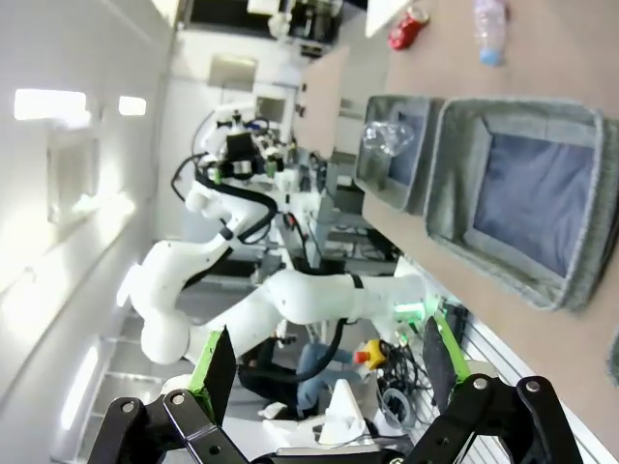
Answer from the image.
**Where along the depth axis is pixel (365, 330), counting from the camera?
1: 1.42m
2: 3.08m**
2

**which one is more distant pixel (161, 199) or pixel (121, 262)
1: pixel (121, 262)
2: pixel (161, 199)**
2

**Give me the difference in range between pixel (39, 53) and pixel (521, 19), the first being farther.
1: 0.67m
2: 1.21m
3: 2.20m**
2

